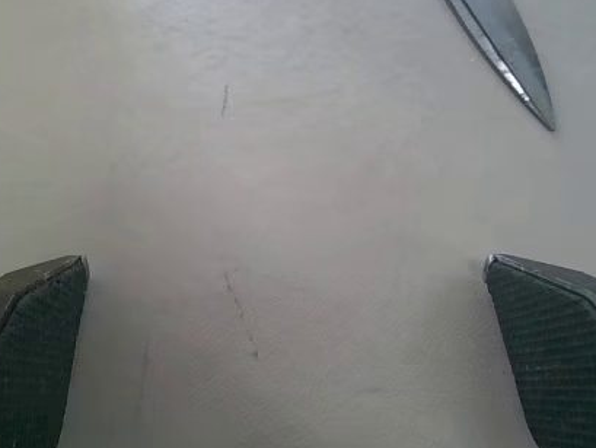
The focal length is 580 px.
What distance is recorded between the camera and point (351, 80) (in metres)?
0.125

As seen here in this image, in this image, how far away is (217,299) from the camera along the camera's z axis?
0.098 metres

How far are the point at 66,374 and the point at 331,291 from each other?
4.6 centimetres

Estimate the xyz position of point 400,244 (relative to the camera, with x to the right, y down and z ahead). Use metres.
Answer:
(0.019, 0.004, 0.112)

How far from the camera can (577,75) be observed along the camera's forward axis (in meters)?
0.129

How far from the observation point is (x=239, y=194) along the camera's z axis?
109 millimetres

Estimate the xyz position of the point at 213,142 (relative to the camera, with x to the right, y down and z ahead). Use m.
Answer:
(-0.017, -0.017, 0.117)

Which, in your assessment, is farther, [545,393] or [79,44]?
[79,44]

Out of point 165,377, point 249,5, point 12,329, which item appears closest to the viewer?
point 12,329

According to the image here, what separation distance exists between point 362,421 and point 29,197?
71mm

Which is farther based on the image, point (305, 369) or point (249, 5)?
point (249, 5)

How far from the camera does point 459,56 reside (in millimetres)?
129

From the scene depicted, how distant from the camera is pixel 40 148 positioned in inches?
4.32

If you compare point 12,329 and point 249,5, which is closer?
point 12,329

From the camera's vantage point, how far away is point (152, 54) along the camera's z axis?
12.4 centimetres

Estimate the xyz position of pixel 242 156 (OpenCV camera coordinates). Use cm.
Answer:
(-1.1, -1.3, 11.5)

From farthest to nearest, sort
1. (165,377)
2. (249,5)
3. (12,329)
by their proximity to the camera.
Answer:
(249,5) > (165,377) > (12,329)

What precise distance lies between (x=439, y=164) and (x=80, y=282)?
73 millimetres

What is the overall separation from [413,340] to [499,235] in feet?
0.098

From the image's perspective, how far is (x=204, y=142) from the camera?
117 millimetres

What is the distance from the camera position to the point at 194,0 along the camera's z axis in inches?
5.14

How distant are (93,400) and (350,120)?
74 millimetres

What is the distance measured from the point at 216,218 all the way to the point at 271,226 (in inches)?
0.41
